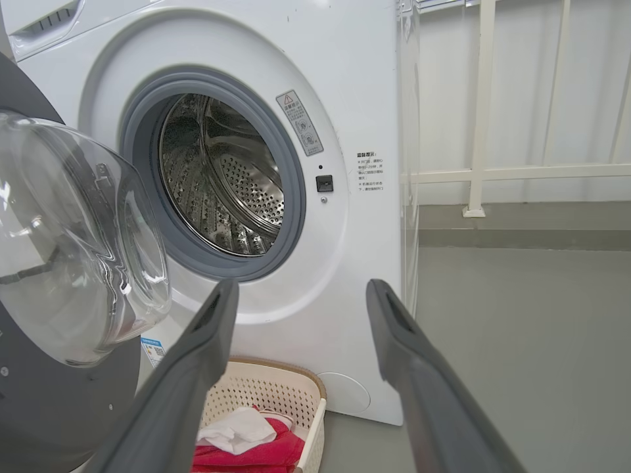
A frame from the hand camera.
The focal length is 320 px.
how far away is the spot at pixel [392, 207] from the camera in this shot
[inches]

It's 16.2 in away.

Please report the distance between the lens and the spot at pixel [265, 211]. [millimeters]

About 899 mm from the camera.

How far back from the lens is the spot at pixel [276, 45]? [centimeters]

Around 37.7 cm.

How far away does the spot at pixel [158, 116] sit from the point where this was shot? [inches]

The depth is 20.7 in.

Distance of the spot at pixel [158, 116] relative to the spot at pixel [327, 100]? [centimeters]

Around 30.7 cm, point to point.

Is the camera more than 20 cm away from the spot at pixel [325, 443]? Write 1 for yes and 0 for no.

1

